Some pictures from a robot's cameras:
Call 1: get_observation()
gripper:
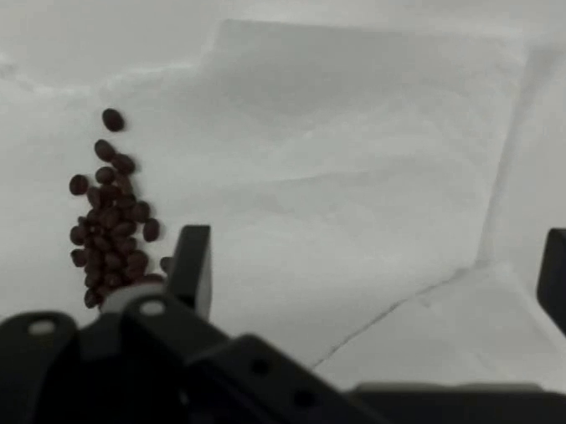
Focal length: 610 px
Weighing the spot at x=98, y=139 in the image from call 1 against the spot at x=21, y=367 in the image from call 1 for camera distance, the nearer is the spot at x=21, y=367 in the image from call 1.
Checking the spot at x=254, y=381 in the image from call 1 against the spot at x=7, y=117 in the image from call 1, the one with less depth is the spot at x=254, y=381 in the image from call 1.
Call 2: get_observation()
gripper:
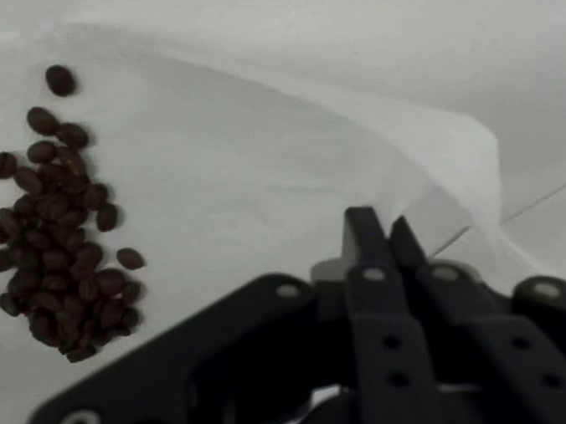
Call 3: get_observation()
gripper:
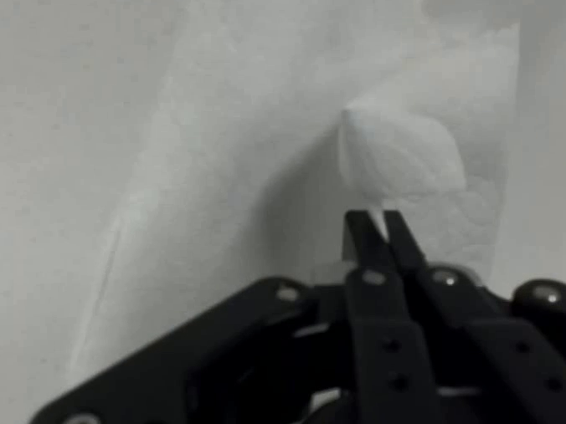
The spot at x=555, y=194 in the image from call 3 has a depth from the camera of 32.2 centimeters.
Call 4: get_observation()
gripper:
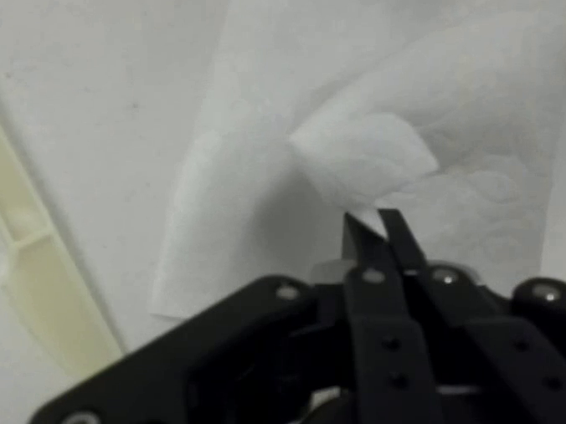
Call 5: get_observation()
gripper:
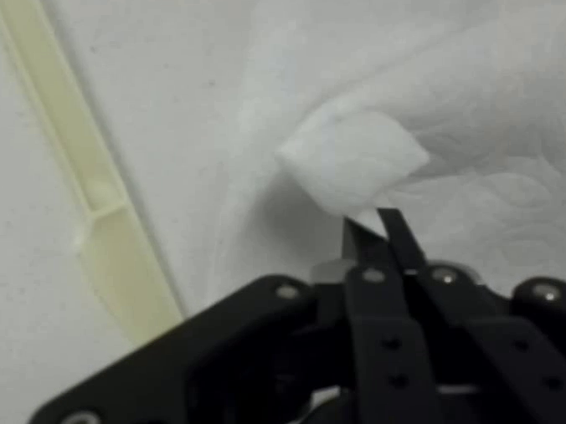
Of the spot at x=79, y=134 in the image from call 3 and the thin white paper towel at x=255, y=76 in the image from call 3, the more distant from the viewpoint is the thin white paper towel at x=255, y=76 in the image from call 3.
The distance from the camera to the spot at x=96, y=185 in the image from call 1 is 28.0 centimeters.
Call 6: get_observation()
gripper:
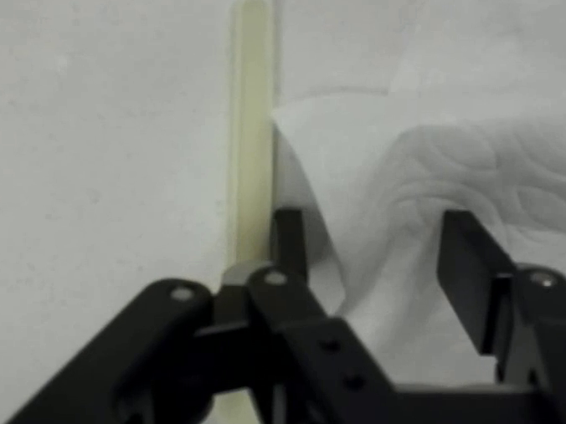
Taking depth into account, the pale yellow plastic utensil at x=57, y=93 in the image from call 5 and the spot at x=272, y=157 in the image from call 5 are 6.0 centimeters apart.
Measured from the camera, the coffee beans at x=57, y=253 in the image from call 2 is 22.4 centimeters away.
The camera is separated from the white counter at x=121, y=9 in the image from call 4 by 14.7 centimeters.
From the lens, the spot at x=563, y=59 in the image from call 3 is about 28.3 centimeters away.
